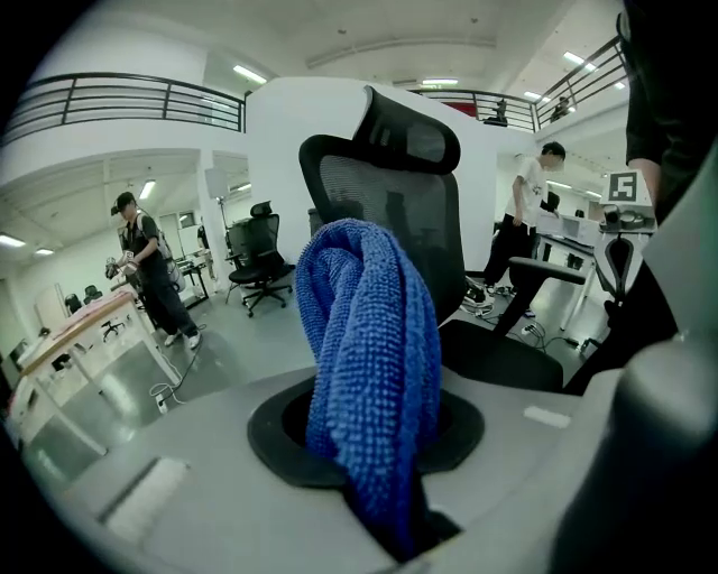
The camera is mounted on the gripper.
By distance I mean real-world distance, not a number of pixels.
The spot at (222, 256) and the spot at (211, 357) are 1.74 meters apart.
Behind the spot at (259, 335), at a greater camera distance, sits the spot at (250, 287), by 0.86 meters.
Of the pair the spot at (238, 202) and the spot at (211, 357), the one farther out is the spot at (238, 202).
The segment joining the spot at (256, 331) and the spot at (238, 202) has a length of 5.12 meters.
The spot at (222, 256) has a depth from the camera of 2.19 meters.
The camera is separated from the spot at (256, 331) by 1.42 meters.
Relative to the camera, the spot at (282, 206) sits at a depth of 2.49 meters.
